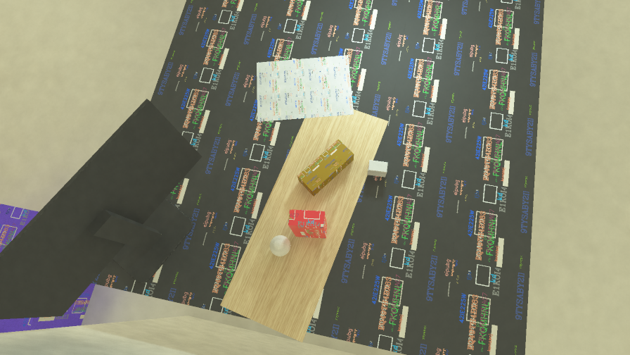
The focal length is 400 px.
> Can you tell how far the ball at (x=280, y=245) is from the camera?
~42.2 inches.
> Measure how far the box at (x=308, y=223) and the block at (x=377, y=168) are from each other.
~11.4 inches.
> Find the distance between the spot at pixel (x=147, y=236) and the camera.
~42.4 inches.
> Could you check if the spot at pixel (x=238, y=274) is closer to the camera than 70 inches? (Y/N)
Y.
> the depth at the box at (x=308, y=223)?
~37.7 inches.
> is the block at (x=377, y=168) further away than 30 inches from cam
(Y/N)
Y.
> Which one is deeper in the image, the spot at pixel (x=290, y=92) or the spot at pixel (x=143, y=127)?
The spot at pixel (x=290, y=92).
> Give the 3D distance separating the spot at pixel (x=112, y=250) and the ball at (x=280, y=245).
~16.8 inches.
